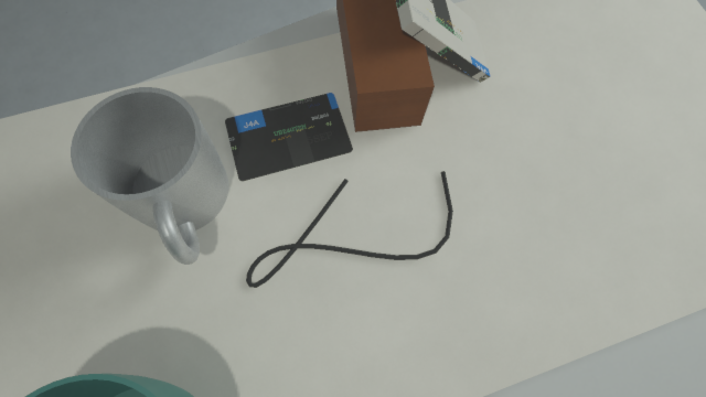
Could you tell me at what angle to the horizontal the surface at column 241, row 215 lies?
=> About 0 degrees.
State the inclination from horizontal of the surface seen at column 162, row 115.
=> About 89 degrees.
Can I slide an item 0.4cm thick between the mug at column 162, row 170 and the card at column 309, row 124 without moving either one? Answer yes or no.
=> Yes.
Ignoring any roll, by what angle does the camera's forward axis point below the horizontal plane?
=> About 69 degrees.
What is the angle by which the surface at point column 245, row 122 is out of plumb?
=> About 90 degrees.
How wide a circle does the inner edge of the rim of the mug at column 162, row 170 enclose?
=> About 6.3cm.
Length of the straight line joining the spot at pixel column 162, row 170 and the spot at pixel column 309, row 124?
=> About 10.9cm.
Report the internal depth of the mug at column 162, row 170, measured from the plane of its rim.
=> About 6.4cm.
